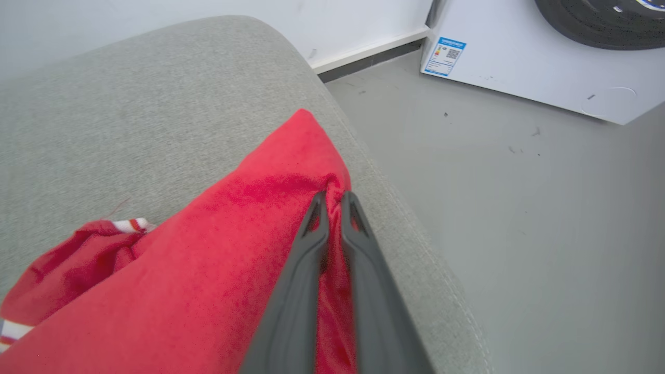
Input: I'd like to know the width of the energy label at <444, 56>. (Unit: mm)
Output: about 77 mm
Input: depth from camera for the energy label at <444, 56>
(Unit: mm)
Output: about 735 mm
